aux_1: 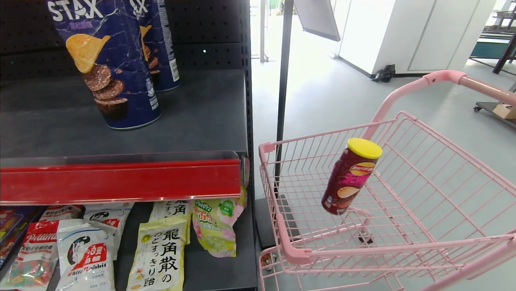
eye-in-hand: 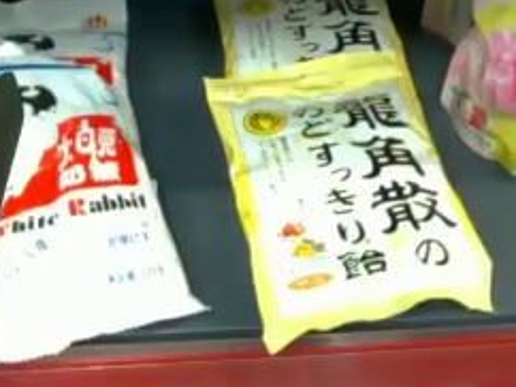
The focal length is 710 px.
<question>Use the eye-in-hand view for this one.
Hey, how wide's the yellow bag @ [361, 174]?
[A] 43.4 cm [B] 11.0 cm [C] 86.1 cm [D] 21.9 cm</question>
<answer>B</answer>
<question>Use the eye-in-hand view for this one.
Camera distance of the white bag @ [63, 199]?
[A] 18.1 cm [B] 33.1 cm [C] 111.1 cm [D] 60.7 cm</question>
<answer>B</answer>
